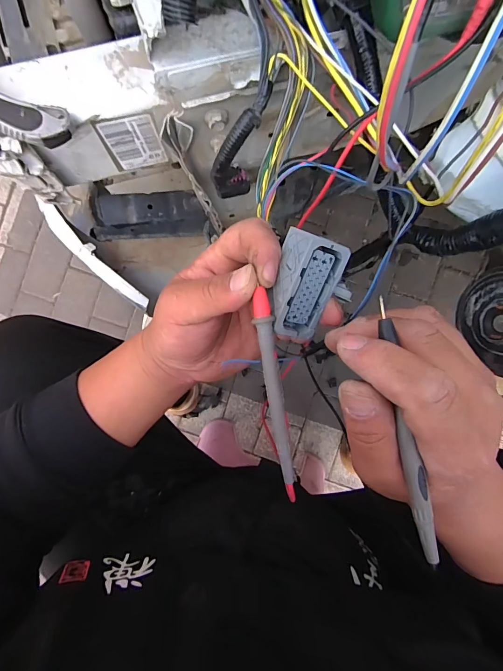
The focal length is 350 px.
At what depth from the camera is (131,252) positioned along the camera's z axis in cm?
66.4

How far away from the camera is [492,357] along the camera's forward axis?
0.26 meters

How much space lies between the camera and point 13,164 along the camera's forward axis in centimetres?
32.6

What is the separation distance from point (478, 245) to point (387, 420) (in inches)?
6.97

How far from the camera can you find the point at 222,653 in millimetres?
206

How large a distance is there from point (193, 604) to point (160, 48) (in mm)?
426

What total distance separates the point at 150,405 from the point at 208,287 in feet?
0.43

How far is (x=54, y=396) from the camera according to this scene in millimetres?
305

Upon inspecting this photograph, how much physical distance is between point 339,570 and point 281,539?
2.37 inches

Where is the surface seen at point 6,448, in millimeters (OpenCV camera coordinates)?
(-202, 93, 292)

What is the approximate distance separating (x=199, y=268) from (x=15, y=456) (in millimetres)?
215

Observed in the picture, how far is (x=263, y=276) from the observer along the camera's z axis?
0.22 meters

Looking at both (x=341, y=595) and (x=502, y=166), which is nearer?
(x=502, y=166)

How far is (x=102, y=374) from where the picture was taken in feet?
0.98

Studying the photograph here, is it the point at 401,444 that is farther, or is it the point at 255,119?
the point at 255,119

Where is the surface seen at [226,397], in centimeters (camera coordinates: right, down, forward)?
(-6.5, 15.8, 90.2)

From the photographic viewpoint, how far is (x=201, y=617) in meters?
0.22

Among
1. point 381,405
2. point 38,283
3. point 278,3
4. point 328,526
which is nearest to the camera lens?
point 381,405

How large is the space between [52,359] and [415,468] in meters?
0.40

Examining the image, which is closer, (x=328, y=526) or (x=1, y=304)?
(x=328, y=526)

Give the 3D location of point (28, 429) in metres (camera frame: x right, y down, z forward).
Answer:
(-0.187, 0.078, 0.297)

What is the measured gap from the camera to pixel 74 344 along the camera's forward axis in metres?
0.43

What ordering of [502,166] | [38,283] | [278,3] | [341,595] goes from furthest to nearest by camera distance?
[38,283] > [341,595] > [502,166] > [278,3]
